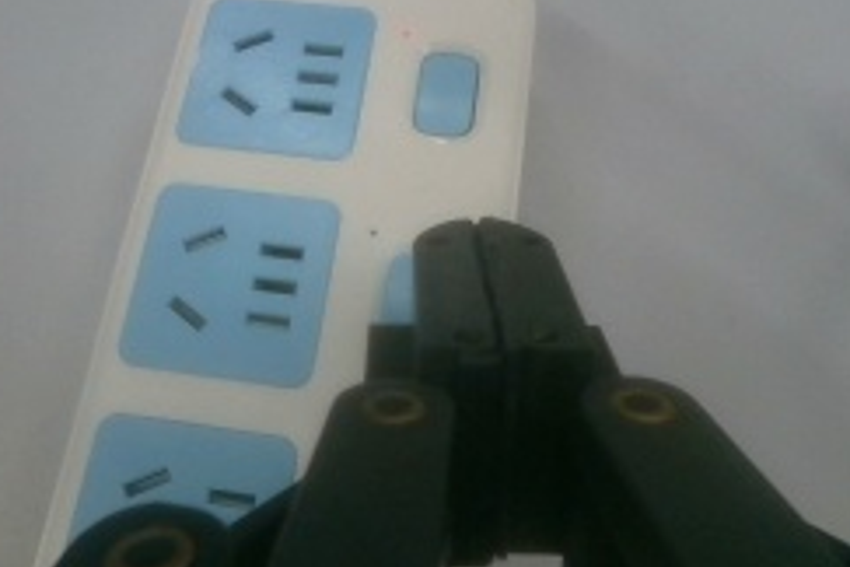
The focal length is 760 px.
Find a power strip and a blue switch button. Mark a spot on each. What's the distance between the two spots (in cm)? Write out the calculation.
Power strip: pixel (344, 117), depth: about 14.6 cm
Blue switch button: pixel (449, 92), depth: about 14.8 cm
Difference across the image: about 2.1 cm
Depth difference = 14.8 - 14.6 = 0.2 cm
Total distance = sqrt(difference across the image^2 + depth difference^2) = sqrt(2.1^2 + 0.2^2) = 2.1 cm
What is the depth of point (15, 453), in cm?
15.5
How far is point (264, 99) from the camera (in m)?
0.15
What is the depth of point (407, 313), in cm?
13.3
